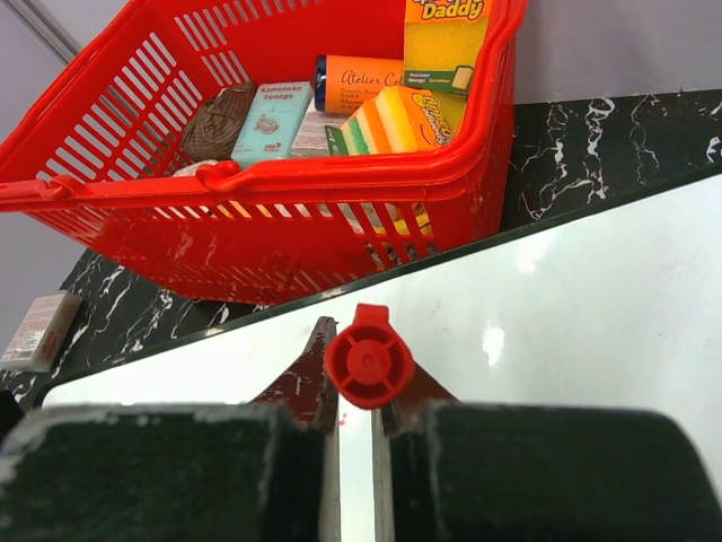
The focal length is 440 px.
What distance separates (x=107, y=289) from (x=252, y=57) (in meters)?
0.383

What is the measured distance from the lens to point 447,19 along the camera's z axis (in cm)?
36.2

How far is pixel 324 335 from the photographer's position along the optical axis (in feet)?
0.421

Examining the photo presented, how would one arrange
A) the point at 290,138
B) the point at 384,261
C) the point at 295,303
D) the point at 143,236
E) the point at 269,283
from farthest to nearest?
the point at 290,138
the point at 269,283
the point at 143,236
the point at 384,261
the point at 295,303

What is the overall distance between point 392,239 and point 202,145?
1.071ft

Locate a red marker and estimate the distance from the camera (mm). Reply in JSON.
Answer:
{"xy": [370, 364], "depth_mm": 78}

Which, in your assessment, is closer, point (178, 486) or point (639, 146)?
point (178, 486)

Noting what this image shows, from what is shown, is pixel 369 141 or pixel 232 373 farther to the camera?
pixel 369 141

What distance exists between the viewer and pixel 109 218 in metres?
0.363

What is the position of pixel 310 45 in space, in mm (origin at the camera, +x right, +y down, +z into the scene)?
(-62, -261, 499)

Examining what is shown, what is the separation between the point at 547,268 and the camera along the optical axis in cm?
20.2

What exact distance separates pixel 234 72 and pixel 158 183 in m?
0.344

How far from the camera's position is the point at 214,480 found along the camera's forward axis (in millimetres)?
35

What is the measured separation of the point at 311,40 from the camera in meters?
0.493

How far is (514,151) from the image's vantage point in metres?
0.502

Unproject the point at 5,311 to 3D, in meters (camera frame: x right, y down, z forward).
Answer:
(-0.530, 0.052, 0.642)

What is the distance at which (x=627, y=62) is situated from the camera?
0.458m

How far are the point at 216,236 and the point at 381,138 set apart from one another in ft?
0.557
